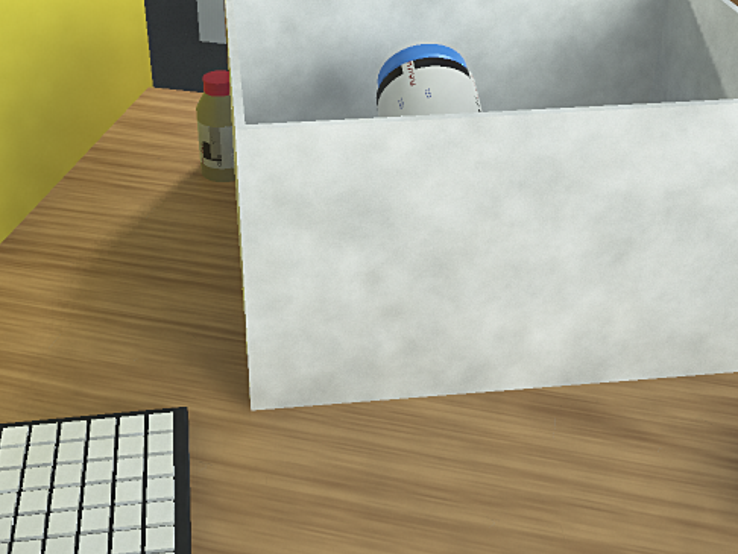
Question: From the camera's point of view, which is nearer: the point at (348, 70) or the point at (369, 393)?
Answer: the point at (369, 393)

Question: If I'm looking through this camera, how far away is the bottle at (216, 128) in cm? Round it.
Answer: approx. 90 cm

Question: How much is the distance from the bottle at (216, 128) to the point at (348, 70) in cm? Round it.
Answer: approx. 15 cm

